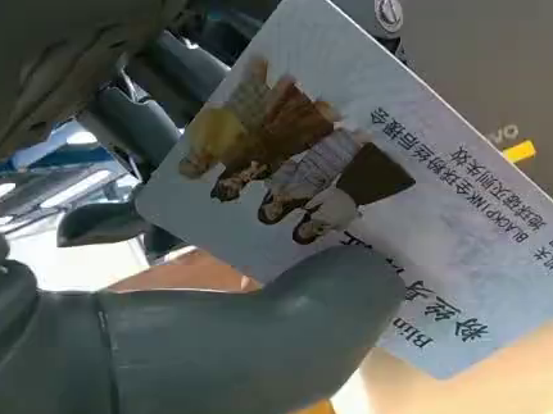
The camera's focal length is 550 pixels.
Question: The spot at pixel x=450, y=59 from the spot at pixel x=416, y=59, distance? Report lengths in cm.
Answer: The 3D distance between the spot at pixel x=450, y=59 and the spot at pixel x=416, y=59 comes to 2.3 cm.

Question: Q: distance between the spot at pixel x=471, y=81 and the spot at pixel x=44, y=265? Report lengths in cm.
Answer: A straight line from the spot at pixel x=471, y=81 to the spot at pixel x=44, y=265 would be 52.8 cm long.

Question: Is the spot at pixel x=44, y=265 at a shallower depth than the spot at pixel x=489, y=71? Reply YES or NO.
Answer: NO

